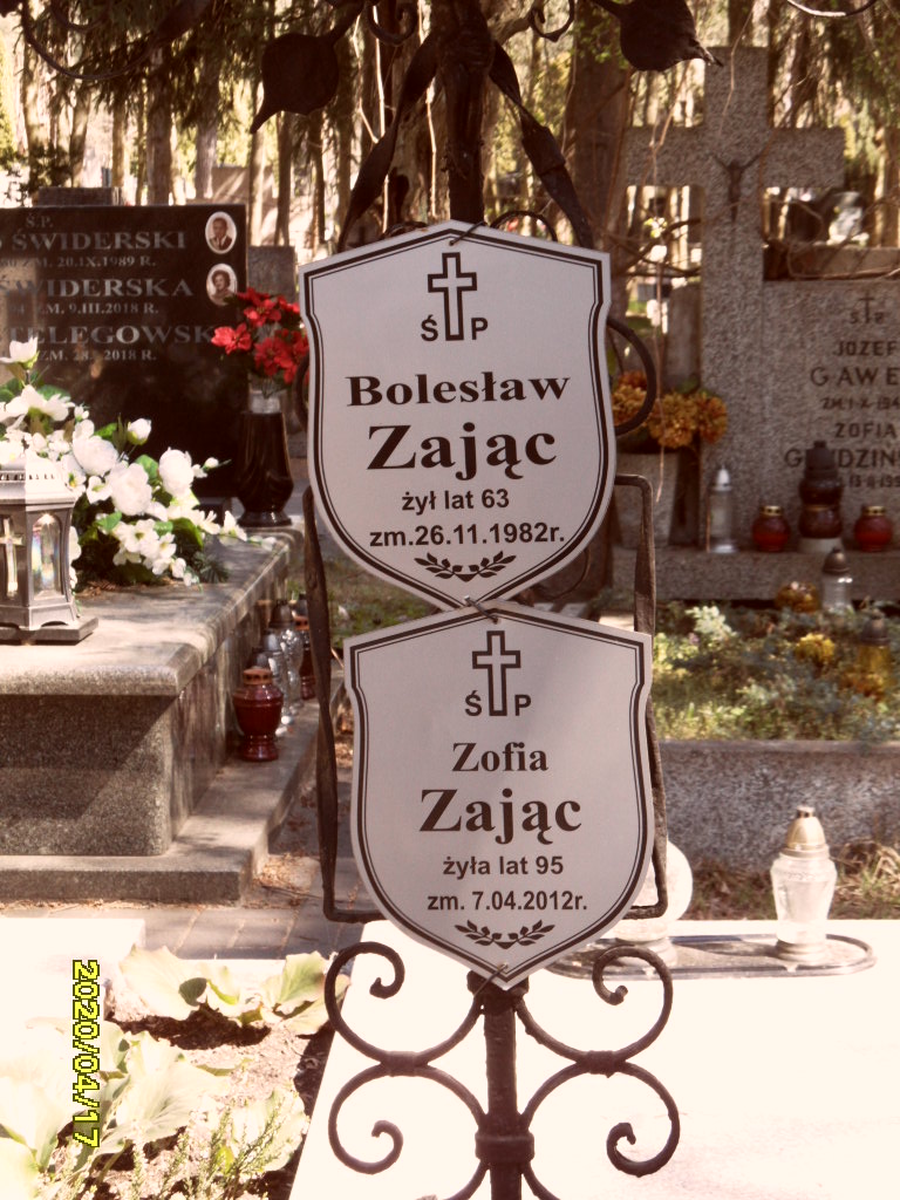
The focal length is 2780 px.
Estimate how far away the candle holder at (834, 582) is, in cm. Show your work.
Endpoints: (837, 547), (837, 616)
True size: about 18.8 cm
Size in pixels = 616 - 547 = 69 px
Distance from the camera = focal length * true size / size in pixels = 2780 * 18.8 / 69 = 757.4 cm
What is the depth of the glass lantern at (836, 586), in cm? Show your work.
Endpoints: (836, 547), (836, 616)
True size: about 18.9 cm
Size in pixels = 616 - 547 = 69 px
Distance from the camera = focal length * true size / size in pixels = 2780 * 18.9 / 69 = 761.5 cm
